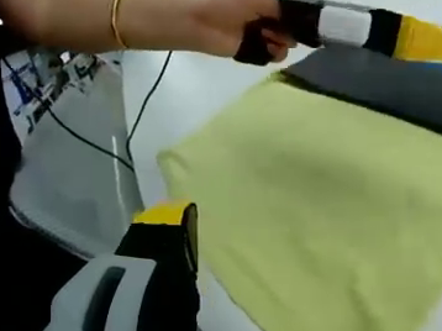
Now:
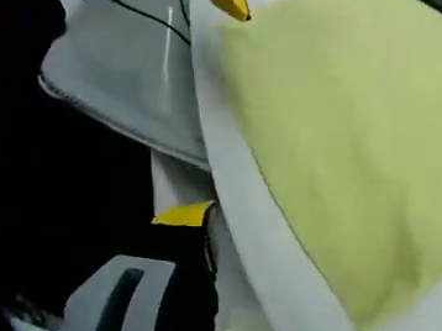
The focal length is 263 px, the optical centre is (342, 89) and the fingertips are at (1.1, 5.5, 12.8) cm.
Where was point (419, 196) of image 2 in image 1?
[367, 276]
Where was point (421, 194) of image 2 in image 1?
[367, 274]
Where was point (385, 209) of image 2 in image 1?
[338, 294]
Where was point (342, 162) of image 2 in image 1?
[288, 262]
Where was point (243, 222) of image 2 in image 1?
[214, 327]
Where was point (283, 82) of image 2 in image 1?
[220, 199]
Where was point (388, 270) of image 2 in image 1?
out of view
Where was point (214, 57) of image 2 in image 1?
[156, 181]
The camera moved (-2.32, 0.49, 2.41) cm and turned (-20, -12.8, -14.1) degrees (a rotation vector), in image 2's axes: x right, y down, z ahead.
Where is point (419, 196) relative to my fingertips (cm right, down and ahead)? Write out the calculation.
Match in image 1: (367, 276)
Lens distortion: too large to triangulate
Estimated depth: about 15.7 cm
Right of the camera: about 5.1 cm
Down from the camera: about 7.1 cm
Offset = (right, down, depth) - fingertips = (5.1, 7.1, 15.7) - (1.1, 5.5, 12.8) = (4.0, 1.6, 2.9) cm
If I closed now, would that point be between the fingertips? no
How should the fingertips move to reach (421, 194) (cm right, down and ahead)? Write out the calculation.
Match in image 1: (367, 274)
Lens distortion: too large to triangulate
Estimated depth: about 15.8 cm
Right of the camera: about 5.2 cm
Down from the camera: about 6.9 cm
Offset = (right, down, depth) - fingertips = (5.2, 6.9, 15.8) - (1.1, 5.5, 12.8) = (4.1, 1.4, 3.0) cm
If I closed now, would that point be between the fingertips? no
